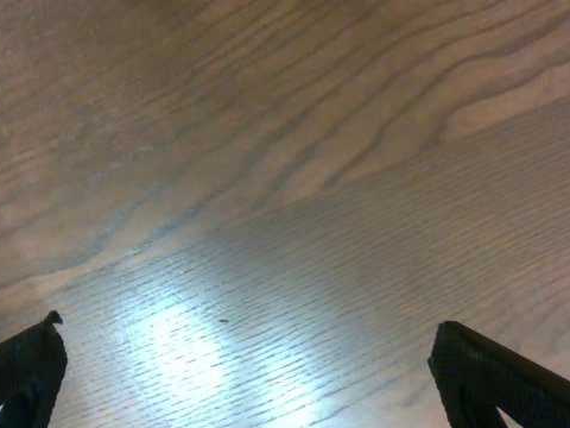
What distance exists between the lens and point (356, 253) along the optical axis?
0.856 feet

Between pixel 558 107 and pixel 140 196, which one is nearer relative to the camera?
pixel 140 196

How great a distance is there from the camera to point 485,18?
0.24m

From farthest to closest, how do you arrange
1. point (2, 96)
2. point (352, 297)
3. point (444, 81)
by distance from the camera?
point (352, 297) > point (444, 81) > point (2, 96)

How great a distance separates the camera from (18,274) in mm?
230

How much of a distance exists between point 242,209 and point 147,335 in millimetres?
108

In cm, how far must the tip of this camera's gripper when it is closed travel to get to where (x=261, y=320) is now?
17.2

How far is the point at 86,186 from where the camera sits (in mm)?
224

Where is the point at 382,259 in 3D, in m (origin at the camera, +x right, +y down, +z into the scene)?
(0.064, 0.030, 0.265)

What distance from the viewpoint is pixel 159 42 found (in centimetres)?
21.2

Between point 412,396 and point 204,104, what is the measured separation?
25.5 cm

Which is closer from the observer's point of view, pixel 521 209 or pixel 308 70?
pixel 308 70

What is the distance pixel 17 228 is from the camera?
22.3cm

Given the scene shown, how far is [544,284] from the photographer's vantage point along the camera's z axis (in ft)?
0.94

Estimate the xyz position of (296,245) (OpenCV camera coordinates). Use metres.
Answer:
(0.007, 0.020, 0.253)

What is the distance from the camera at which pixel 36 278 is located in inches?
9.15

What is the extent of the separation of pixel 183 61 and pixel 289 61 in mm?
61

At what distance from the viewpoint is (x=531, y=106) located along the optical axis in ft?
0.83

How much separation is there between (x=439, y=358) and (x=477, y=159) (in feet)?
0.64

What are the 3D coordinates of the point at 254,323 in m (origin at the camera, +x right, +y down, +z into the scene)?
(-0.021, 0.075, 0.262)

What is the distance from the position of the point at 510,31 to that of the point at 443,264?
148 mm

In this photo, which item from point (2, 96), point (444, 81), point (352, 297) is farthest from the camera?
point (352, 297)

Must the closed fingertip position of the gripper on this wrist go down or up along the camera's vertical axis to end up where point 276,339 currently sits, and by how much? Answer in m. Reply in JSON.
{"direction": "down", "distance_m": 0.052}

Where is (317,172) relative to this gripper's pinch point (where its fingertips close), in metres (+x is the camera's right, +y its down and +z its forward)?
(0.030, -0.060, 0.150)

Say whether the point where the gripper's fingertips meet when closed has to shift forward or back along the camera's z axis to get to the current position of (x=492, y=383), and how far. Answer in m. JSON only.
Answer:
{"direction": "back", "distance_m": 0.020}

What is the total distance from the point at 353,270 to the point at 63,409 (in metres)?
0.23

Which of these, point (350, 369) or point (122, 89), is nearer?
point (122, 89)
